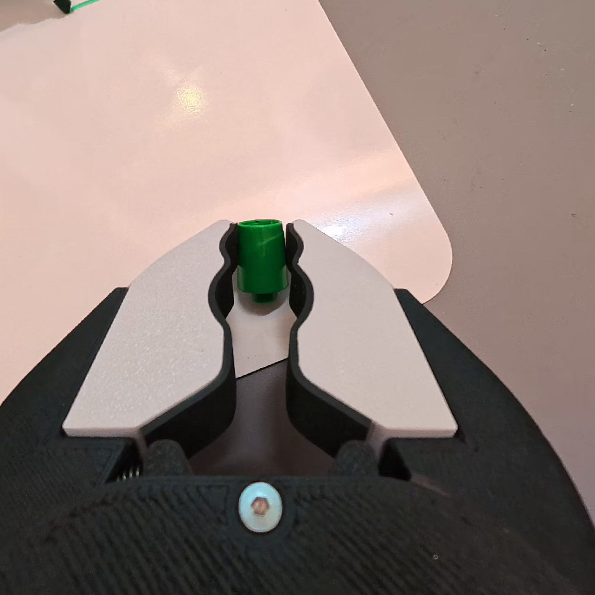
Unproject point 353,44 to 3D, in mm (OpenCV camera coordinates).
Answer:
(25, -117, 160)

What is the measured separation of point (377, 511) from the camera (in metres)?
0.055

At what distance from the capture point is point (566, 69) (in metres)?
0.162

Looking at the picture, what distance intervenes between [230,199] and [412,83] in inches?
3.78

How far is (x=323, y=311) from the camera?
9.0cm

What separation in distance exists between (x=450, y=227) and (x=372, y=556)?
0.418 ft

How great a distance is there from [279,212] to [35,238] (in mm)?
103

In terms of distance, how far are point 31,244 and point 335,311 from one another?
5.22 inches

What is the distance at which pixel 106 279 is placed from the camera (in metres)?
0.143

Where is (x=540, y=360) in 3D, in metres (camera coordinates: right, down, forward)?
(0.085, 0.020, 0.147)

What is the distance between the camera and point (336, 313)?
9.0cm

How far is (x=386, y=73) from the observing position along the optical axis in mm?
159

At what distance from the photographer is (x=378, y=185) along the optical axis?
0.499 feet

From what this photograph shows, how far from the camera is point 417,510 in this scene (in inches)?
2.20

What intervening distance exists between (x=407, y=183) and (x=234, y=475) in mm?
128

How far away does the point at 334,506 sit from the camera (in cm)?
5.5

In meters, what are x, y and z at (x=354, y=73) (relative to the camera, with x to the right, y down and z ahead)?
(0.025, -0.101, 0.159)
